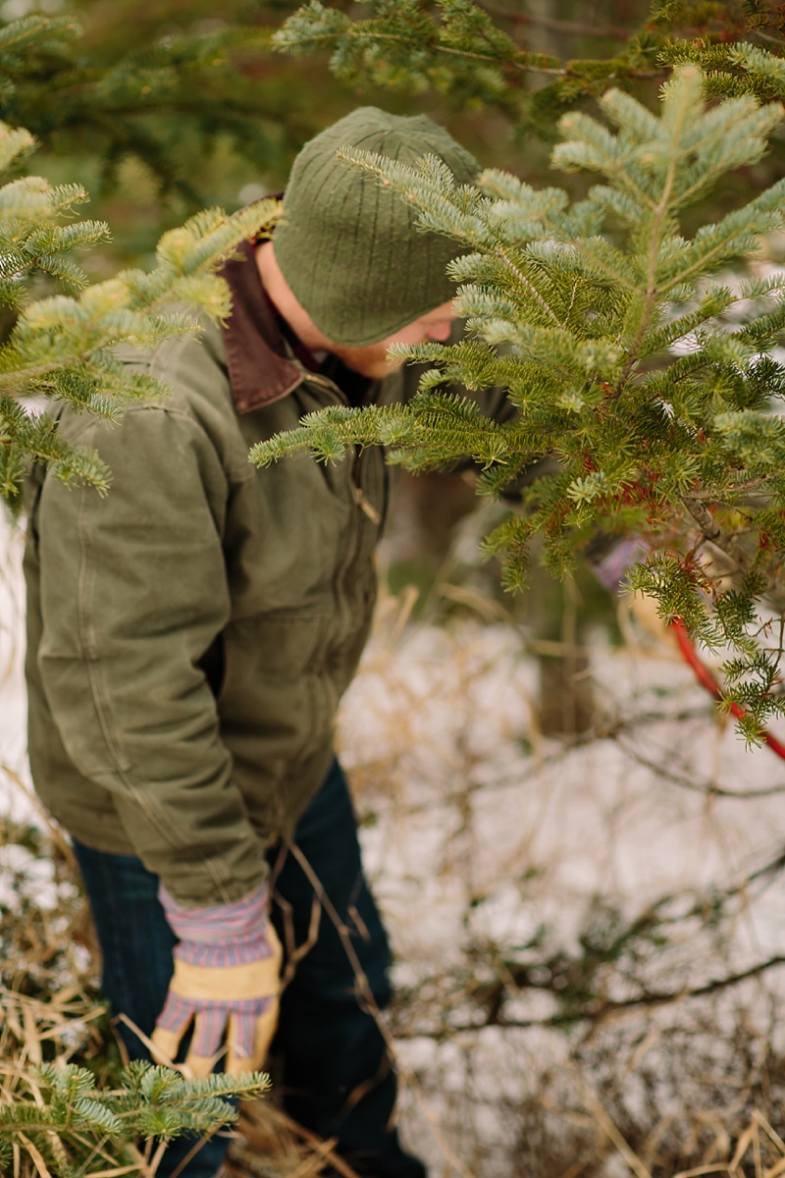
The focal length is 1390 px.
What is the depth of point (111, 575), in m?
1.381
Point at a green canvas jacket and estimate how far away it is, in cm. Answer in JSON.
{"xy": [199, 609], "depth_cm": 143.2}
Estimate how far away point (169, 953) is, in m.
1.559
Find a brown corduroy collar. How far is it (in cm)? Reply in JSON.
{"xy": [254, 340], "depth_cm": 144.8}
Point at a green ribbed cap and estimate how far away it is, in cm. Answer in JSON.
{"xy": [365, 231], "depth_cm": 134.8}
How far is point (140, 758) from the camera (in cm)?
143.0
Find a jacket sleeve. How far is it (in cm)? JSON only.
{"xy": [147, 648], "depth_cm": 140.3}
